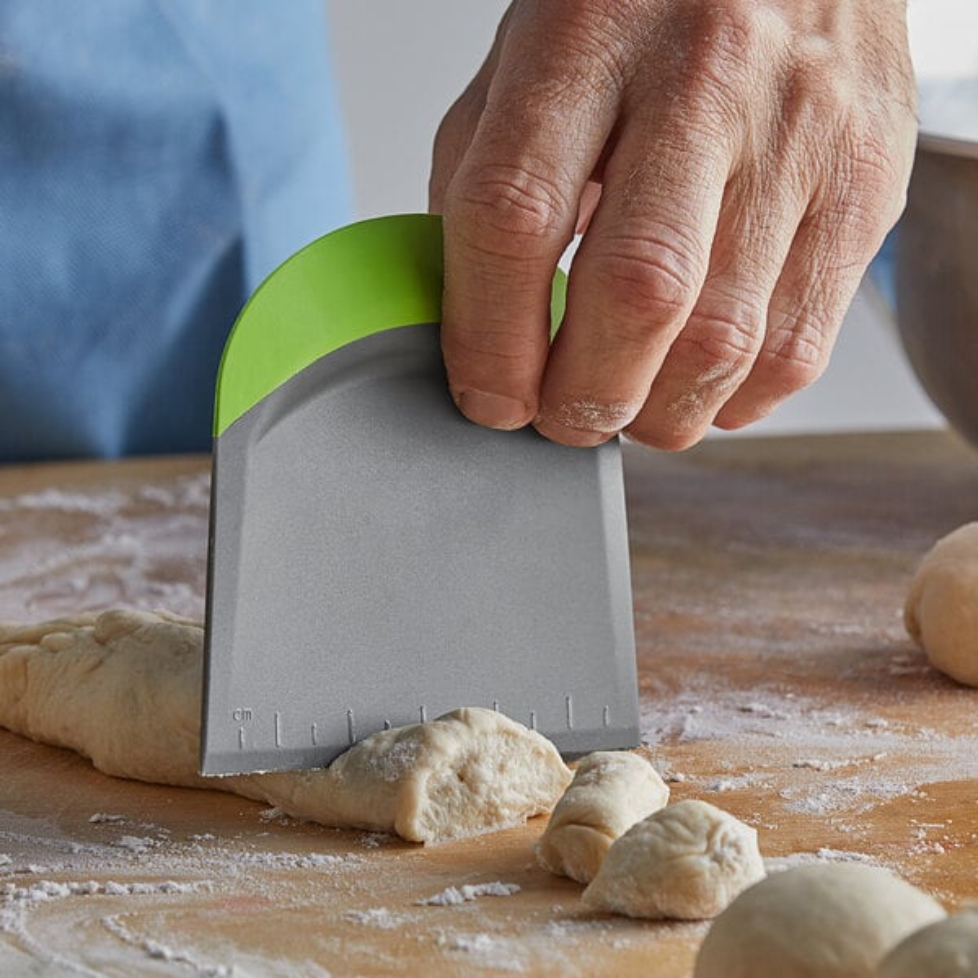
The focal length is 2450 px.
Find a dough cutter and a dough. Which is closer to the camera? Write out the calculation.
Dough cutter: pixel (396, 528), depth ~ 64.4 cm
Dough: pixel (678, 864), depth ~ 56.9 cm
Depths: 56.9 < 64.4
Closer to the camera: dough
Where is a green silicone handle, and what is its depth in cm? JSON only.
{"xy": [334, 305], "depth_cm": 63.0}
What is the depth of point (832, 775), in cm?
66.7
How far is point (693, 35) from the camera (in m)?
0.64
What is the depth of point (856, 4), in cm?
68.8
